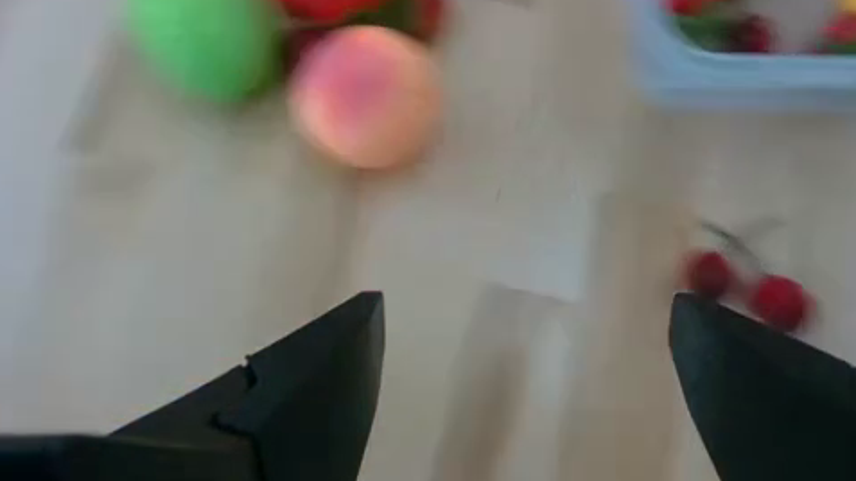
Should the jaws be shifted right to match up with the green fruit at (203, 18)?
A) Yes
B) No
B) No
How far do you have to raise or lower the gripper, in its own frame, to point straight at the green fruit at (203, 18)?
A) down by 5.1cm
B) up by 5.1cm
B) up by 5.1cm
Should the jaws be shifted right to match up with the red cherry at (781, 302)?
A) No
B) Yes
B) Yes
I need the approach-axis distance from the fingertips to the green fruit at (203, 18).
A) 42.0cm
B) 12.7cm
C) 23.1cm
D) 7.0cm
B) 12.7cm
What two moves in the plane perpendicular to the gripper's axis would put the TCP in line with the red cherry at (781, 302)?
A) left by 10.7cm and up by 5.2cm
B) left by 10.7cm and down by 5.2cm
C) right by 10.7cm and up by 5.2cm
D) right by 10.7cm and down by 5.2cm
D) right by 10.7cm and down by 5.2cm
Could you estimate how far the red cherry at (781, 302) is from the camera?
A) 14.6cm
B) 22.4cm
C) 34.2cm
B) 22.4cm
